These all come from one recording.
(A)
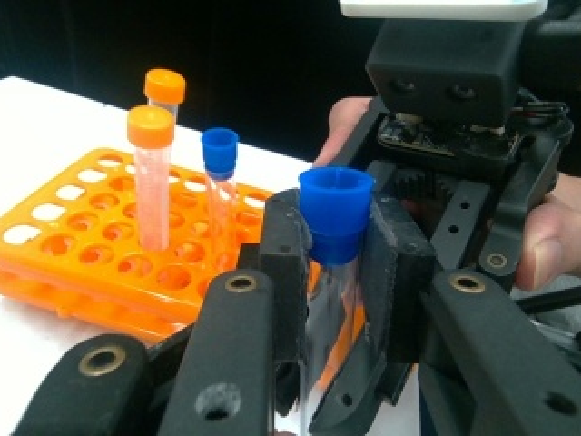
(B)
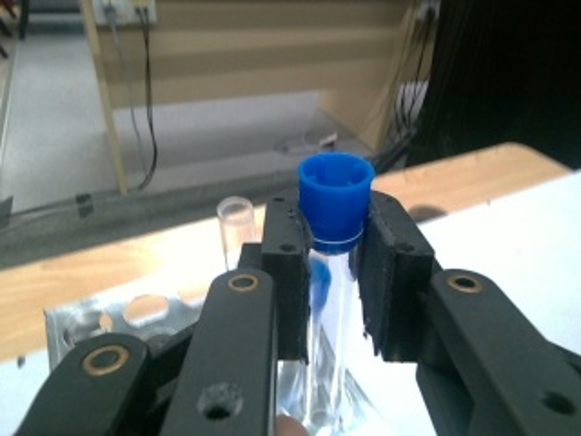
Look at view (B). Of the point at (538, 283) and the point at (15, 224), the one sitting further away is the point at (15, 224).
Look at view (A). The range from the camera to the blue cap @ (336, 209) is 4 inches.
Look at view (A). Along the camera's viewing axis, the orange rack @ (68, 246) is 9 inches out.
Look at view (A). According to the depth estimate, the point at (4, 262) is 8 inches from the camera.
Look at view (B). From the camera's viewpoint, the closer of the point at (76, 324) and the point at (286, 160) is the point at (76, 324).
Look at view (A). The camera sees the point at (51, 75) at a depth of 49 inches.
